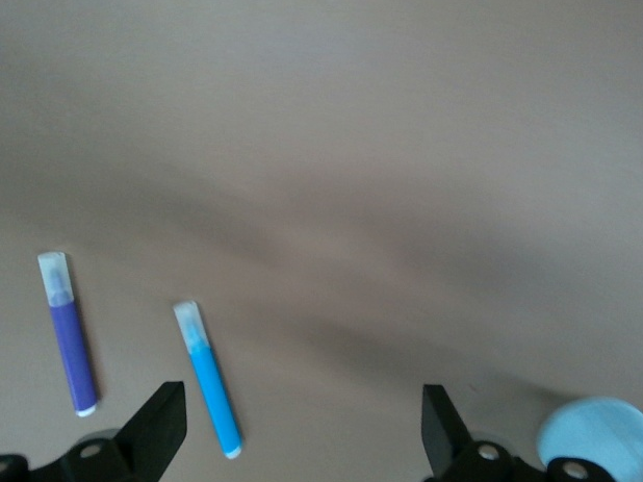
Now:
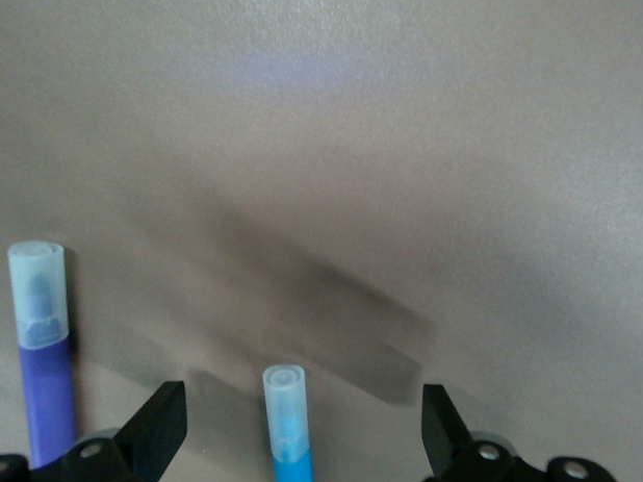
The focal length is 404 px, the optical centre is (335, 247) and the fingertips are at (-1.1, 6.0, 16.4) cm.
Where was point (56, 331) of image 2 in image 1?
[67, 297]
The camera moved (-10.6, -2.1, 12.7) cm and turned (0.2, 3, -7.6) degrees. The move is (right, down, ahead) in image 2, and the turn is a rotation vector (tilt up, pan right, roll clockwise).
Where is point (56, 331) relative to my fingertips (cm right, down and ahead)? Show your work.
Same point in image 1: (67, 297)
Lens distortion: small
Corrected for the turn = (67, 297) rotated by (-0.2, -3, 7.6) degrees = (31, 262)
Parallax in y = 262 - 331 = -69 px
Pixels from centre = 262 - 247 = 15 px
Depth = (focal length * move down - pixels from centre * move ahead) / parallax = (404 * (-2.1) - 15 * 12.7) / (-69) = (-848.4 - 190.5) / (-69) = -1038.9 / (-69) = 15.1 cm
Right of the camera ~ -10.6 cm
Down from the camera ~ 3.2 cm
Offset = (right, down, depth) - fingertips = (-10.6, 3.2, 15.1) - (-1.1, 6.0, 16.4) = (-9.5, -2.8, -1.3) cm
Between the fingers? no
